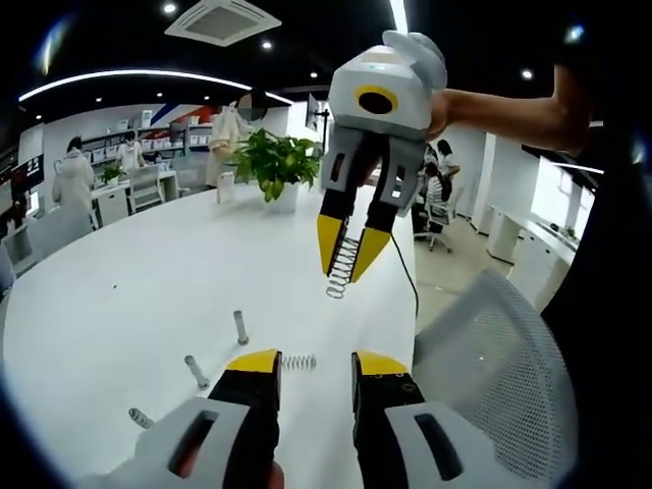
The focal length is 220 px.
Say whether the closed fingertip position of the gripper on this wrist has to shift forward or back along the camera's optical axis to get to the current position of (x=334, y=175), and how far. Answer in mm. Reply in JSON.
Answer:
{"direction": "forward", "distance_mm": 52}

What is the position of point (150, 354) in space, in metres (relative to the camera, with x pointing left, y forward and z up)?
(0.251, 0.217, -0.147)

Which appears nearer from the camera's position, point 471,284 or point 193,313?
point 471,284

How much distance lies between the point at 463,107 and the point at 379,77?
0.526 ft

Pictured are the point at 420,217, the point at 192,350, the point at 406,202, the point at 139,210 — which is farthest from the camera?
the point at 420,217

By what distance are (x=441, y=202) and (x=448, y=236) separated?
1053 millimetres

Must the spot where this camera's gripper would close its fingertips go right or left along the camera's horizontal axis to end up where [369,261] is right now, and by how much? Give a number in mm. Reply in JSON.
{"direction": "right", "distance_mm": 34}

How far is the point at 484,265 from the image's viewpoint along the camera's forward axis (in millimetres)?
2416

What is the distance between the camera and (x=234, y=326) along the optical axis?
12.05 inches

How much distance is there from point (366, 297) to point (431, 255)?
255.1 cm

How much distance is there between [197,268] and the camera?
43.4cm

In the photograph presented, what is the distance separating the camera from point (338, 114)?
0.463 ft

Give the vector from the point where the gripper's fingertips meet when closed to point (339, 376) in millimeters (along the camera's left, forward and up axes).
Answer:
(-21, 133, -100)

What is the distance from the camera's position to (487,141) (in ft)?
10.56

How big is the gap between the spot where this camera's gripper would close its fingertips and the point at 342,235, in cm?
9.5

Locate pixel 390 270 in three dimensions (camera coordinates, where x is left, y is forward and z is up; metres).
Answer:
(-0.171, 0.510, -0.040)

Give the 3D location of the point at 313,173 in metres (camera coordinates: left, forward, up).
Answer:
(0.029, 0.786, 0.309)

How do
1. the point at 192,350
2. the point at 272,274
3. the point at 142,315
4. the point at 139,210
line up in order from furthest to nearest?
1. the point at 139,210
2. the point at 272,274
3. the point at 142,315
4. the point at 192,350

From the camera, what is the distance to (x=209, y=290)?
0.37 meters

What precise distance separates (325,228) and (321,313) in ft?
0.74

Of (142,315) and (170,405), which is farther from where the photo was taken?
(142,315)

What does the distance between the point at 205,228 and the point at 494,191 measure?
4994mm

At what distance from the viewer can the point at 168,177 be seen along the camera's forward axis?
7.882ft

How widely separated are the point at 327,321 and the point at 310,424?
17.7cm

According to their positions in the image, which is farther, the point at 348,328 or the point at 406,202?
the point at 348,328

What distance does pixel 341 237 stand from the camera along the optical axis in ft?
0.56

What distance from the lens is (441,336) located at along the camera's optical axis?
278 mm
